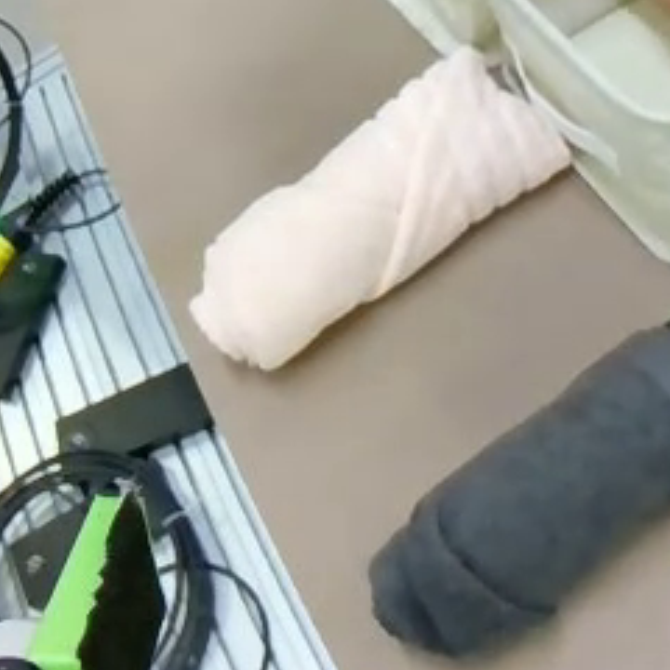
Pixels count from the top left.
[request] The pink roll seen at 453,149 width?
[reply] 9 cm
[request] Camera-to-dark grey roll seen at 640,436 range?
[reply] 46 cm
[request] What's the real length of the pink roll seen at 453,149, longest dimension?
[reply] 24 cm
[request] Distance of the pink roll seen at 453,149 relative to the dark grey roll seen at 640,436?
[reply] 22 cm
